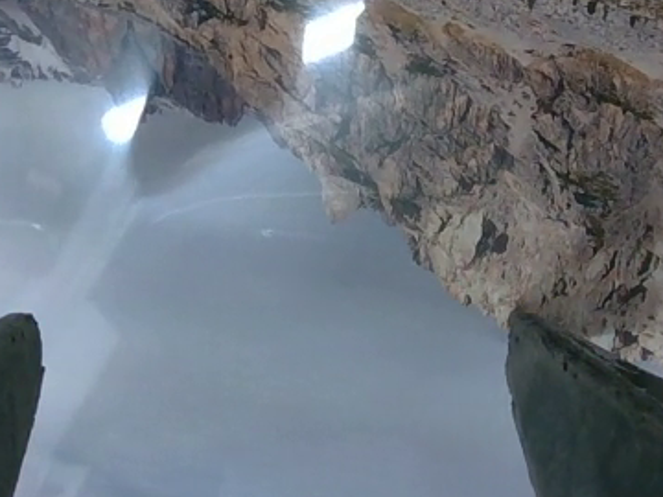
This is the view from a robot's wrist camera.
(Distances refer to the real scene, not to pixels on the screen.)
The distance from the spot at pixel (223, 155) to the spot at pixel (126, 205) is 2.8 centimetres.
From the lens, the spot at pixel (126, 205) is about 15.8 centimetres away.
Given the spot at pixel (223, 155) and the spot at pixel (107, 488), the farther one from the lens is the spot at pixel (107, 488).
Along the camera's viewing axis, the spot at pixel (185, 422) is 20.7 centimetres out.
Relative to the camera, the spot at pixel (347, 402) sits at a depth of 18.4 centimetres.
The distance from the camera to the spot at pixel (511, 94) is 12.1 centimetres.
